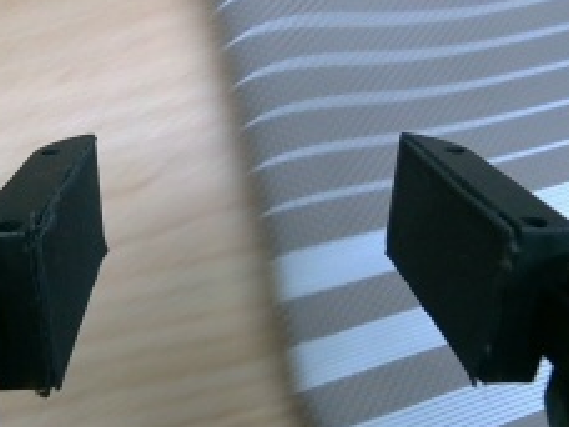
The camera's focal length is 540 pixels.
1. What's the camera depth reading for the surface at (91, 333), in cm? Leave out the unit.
15.7
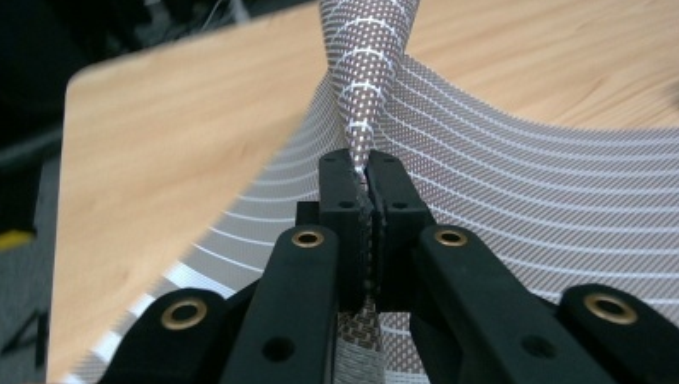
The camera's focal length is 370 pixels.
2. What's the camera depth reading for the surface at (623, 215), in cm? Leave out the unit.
21.6
